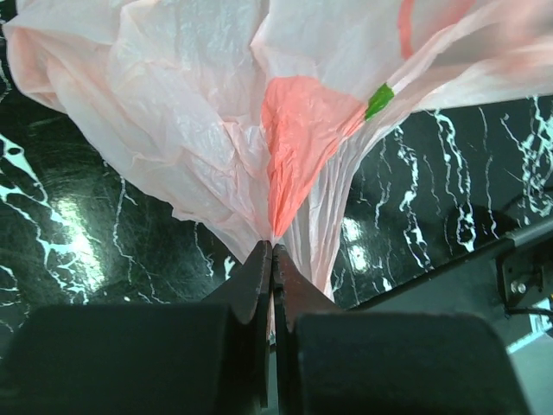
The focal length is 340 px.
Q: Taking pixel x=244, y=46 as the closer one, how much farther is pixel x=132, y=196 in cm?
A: 4.9 centimeters
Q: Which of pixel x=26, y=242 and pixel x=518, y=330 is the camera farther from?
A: Pixel x=518, y=330
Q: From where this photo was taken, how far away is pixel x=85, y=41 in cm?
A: 17.2 centimeters
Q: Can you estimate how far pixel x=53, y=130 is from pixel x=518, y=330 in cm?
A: 48.7 centimeters
